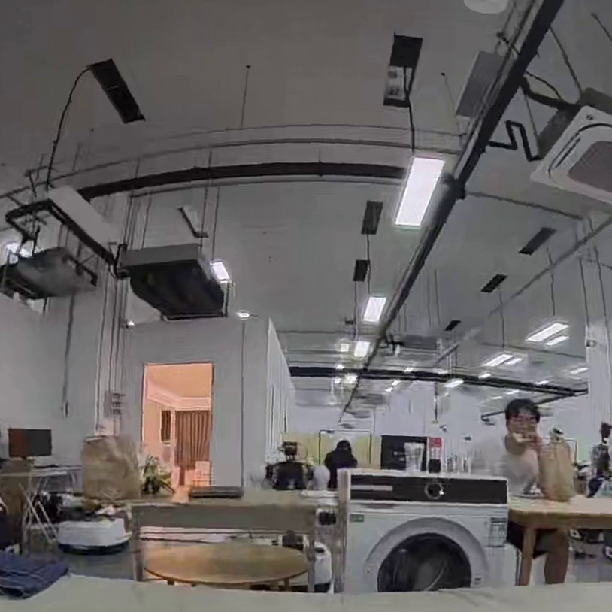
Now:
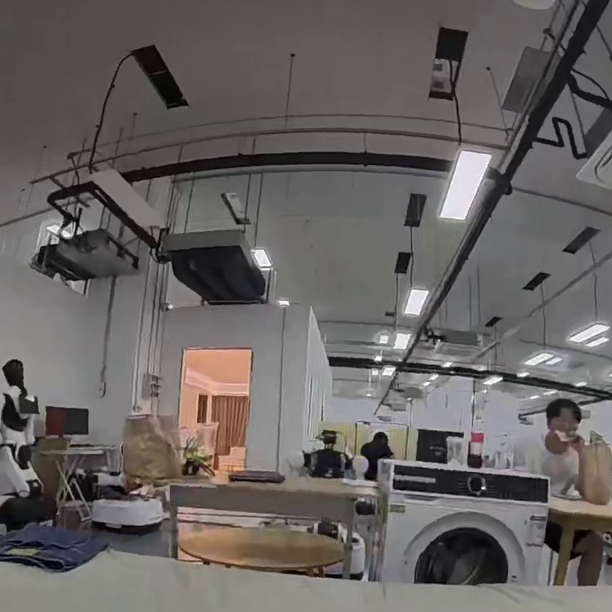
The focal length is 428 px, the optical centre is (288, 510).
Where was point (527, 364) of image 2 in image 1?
[487, 365]
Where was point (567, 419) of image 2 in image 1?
[525, 420]
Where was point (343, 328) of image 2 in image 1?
[304, 338]
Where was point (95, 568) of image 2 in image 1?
[55, 594]
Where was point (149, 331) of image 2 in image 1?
[109, 349]
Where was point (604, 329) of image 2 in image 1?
[562, 327]
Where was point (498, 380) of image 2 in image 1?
[459, 383]
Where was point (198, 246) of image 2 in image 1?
[156, 261]
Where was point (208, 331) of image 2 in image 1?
[169, 347]
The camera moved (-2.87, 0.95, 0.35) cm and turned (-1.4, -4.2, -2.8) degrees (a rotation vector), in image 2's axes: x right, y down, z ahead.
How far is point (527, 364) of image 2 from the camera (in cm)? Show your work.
Match in image 1: (487, 365)
Lens distortion: too large to triangulate
Estimated depth: about 683.9 cm
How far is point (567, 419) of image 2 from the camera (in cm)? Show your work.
Match in image 1: (525, 420)
Lens distortion: too large to triangulate
Estimated depth: about 195.9 cm
